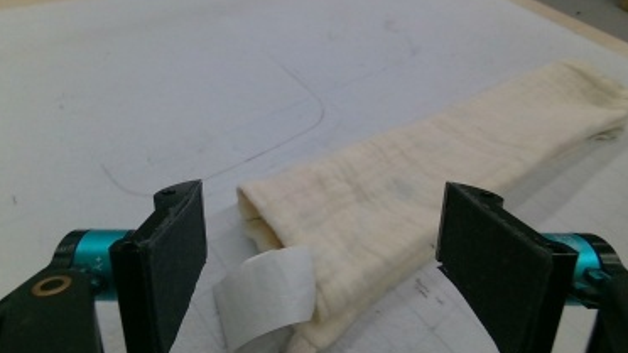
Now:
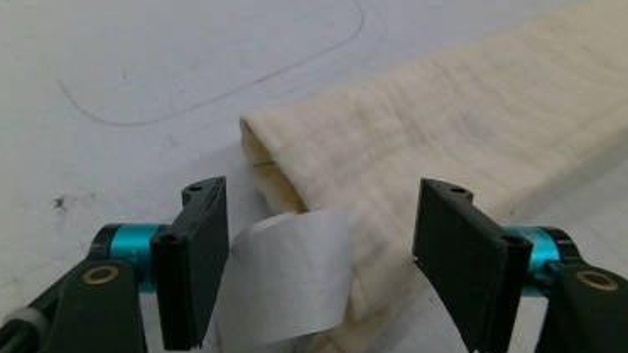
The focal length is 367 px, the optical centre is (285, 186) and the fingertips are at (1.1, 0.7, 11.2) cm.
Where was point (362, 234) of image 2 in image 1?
[323, 262]
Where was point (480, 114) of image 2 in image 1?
[406, 178]
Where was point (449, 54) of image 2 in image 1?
[383, 137]
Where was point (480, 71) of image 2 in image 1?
[405, 148]
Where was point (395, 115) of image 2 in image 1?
[345, 181]
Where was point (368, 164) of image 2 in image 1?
[327, 216]
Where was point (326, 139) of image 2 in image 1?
[296, 199]
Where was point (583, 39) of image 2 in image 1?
[478, 123]
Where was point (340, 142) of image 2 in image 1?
[306, 201]
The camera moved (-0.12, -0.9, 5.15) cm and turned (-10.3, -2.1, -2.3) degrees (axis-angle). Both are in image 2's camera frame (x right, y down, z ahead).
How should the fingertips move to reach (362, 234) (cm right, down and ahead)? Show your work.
Same point in image 1: (323, 262)
Lens distortion: small
With the camera's turn undone = (323, 262) rotated by (10.3, 2.1, 2.3) degrees = (334, 197)
Disparity in y = 197 - 234 = -37 px
Pixels from centre = 197 - 186 = 11 px
Depth = (focal length * move down - pixels from centre * move ahead) / disparity = (367 * (-0.9) - 11 * 5.15) / (-37) = (-330.3 - 56.65) / (-37) = -386.95 / (-37) = 10.5 cm
Right of the camera = (x - centre x) * depth / focal length = (362 - 285) * 10.5 / 367 = 2.2 cm
Down from the camera = (y - centre y) * depth / focal length = (234 - 186) * 10.5 / 367 = 1.4 cm
Offset = (right, down, depth) - fingertips = (2.2, 1.4, 10.5) - (1.1, 0.7, 11.2) = (1.1, 0.7, -0.7) cm
Between the fingers? yes
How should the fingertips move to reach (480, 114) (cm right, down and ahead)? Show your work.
Same point in image 1: (406, 178)
Lens distortion: small
With the camera's turn undone = (406, 178) rotated by (10.3, 2.1, 2.3) degrees = (425, 116)
Disparity in x = 425 - 480 = -55 px
Pixels from centre = 425 - 285 = 140 px
Depth = (focal length * move right - pixels from centre * move ahead) / disparity = (367 * (-0.12) - 140 * 5.15) / (-55) = (-44.04 - 721) / (-55) = -765.04 / (-55) = 13.9 cm
Right of the camera = (x - centre x) * depth / focal length = (480 - 285) * 13.9 / 367 = 7.4 cm
Down from the camera = (y - centre y) * depth / focal length = (114 - 186) * 13.9 / 367 = -2.7 cm
Offset = (right, down, depth) - fingertips = (7.4, -2.7, 13.9) - (1.1, 0.7, 11.2) = (6.3, -3.4, 2.7) cm
Between the fingers? no
